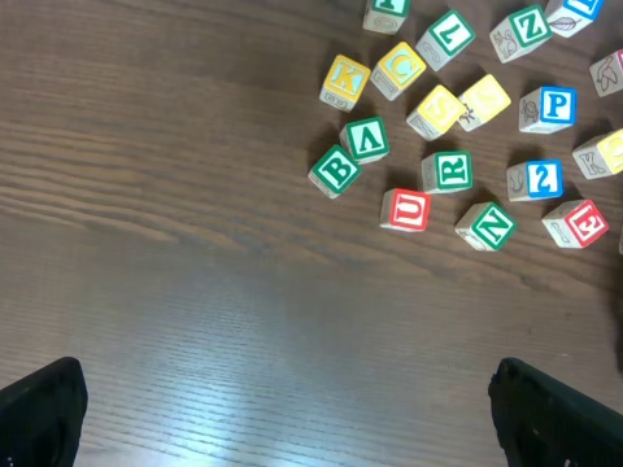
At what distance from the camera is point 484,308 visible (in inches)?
14.89

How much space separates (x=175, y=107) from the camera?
1.161ft

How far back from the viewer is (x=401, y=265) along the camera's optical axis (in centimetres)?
37.1

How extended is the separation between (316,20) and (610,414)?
0.370 m

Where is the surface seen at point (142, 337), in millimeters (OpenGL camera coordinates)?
(-143, -88, -346)

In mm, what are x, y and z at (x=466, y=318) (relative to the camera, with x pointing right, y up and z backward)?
(134, -74, -376)

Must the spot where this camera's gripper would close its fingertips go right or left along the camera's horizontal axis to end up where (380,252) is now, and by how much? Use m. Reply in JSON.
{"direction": "right", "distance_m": 0.066}

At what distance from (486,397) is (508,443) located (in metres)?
0.319

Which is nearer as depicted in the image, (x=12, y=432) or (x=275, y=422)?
(x=12, y=432)

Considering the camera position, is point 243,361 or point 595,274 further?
point 595,274

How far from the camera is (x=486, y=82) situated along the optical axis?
35.1 centimetres

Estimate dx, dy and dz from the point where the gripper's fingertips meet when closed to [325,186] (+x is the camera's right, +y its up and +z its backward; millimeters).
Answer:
(17, 72, -249)

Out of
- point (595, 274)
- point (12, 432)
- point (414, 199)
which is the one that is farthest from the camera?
point (595, 274)

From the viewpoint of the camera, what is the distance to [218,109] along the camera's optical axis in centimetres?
35.8

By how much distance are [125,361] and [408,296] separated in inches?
9.72

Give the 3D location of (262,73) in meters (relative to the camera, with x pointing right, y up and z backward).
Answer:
(-0.043, 0.139, -0.363)

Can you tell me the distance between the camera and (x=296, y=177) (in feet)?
1.191

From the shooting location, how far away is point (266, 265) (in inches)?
14.11

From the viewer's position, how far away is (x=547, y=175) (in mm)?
355

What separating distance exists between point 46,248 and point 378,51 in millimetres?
332

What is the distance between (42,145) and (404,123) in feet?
1.020

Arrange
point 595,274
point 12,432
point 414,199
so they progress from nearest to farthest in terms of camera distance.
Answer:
point 12,432 → point 414,199 → point 595,274

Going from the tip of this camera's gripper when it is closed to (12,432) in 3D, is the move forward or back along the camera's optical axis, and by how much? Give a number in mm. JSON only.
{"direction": "back", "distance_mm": 27}

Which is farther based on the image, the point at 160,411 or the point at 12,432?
the point at 160,411

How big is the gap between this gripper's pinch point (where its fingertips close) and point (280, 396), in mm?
283

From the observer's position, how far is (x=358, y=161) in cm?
34.4

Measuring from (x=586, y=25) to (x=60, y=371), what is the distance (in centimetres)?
48.4
